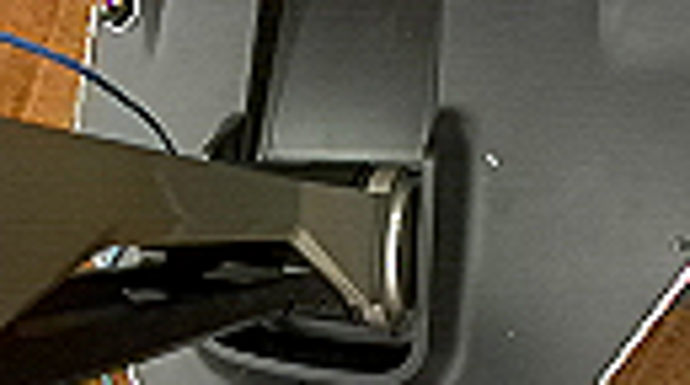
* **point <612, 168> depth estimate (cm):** 35
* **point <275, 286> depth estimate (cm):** 29
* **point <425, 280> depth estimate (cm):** 37
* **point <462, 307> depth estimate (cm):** 38
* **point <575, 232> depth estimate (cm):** 36
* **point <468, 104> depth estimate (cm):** 39
